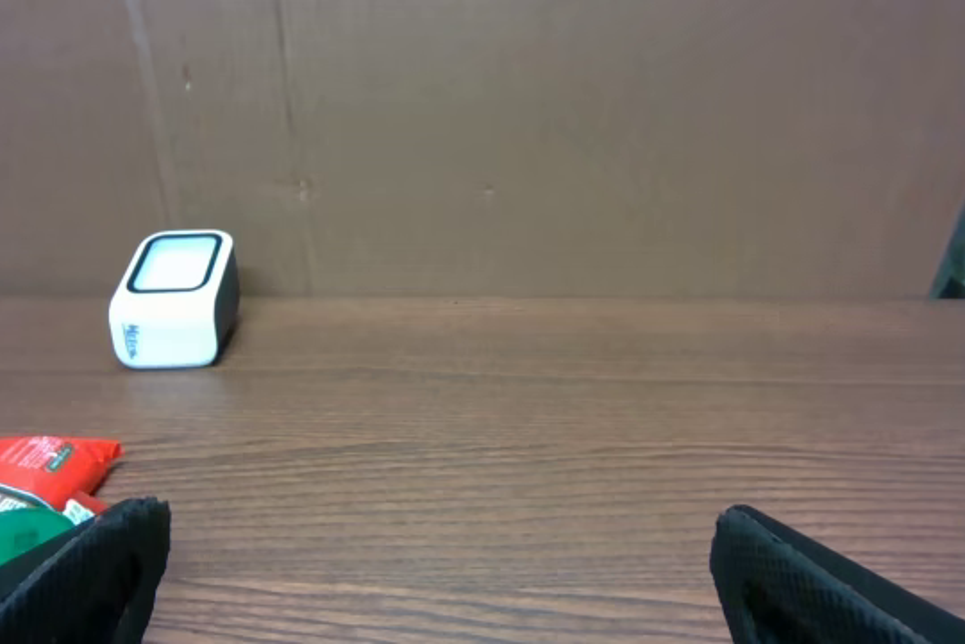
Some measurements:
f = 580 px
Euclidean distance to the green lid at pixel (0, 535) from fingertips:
224mm
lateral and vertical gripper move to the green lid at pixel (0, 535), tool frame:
left: 174mm, then down: 101mm
